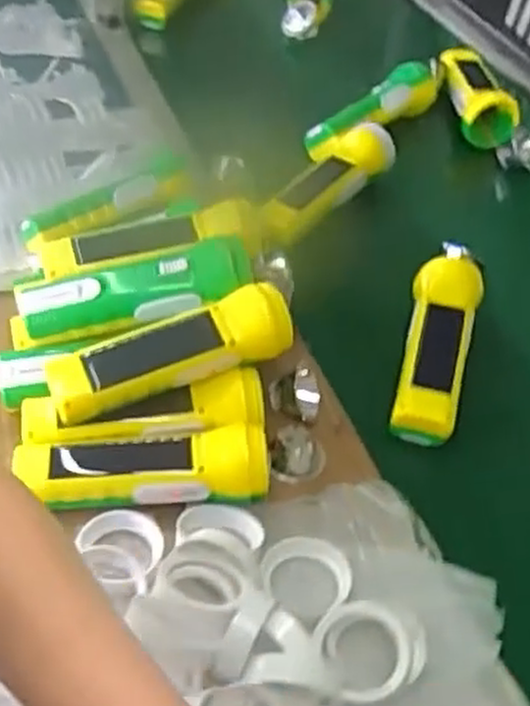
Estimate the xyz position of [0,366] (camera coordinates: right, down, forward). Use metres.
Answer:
(-0.189, 0.010, 0.536)

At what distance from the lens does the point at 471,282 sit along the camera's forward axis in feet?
2.189

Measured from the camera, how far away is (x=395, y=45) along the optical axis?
1181mm

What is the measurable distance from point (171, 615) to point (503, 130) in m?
0.690

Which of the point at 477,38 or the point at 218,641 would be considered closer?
the point at 218,641

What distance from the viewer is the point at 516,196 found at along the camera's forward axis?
889 millimetres

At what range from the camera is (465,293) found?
2.151ft

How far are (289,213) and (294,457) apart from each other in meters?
0.263

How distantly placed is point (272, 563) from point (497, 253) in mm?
495

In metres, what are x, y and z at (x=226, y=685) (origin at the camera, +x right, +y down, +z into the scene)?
(-0.020, 0.172, 0.383)

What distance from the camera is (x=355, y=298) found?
108.9 centimetres

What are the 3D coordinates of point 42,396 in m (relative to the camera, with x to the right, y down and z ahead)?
(-0.154, 0.031, 0.522)

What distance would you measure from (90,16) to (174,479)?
762 mm

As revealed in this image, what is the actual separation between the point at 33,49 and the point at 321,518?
0.732 metres

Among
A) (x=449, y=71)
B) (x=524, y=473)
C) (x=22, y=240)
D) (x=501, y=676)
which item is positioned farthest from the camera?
(x=449, y=71)

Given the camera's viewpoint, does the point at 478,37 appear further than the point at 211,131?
No

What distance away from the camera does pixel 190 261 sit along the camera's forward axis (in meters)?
0.556

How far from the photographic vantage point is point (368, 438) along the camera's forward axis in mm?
594

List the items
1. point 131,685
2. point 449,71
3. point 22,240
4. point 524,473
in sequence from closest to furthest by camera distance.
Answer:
point 131,685
point 524,473
point 22,240
point 449,71

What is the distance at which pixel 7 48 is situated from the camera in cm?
97.8

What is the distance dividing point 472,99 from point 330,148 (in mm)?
163

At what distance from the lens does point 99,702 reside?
26.4 centimetres

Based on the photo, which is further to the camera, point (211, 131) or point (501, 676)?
point (211, 131)
